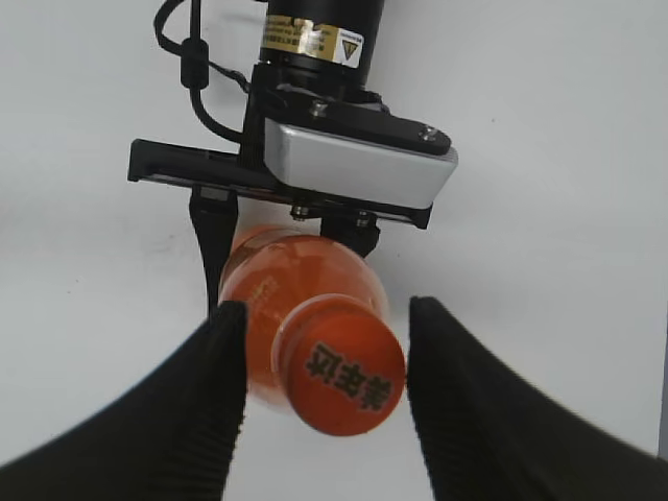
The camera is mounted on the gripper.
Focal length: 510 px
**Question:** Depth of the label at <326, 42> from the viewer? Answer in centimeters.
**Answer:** From the lens, the label at <326, 42> is about 28.6 cm away.

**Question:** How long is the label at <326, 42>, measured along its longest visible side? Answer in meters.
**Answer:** The overall length of the label at <326, 42> works out to 0.058 m.

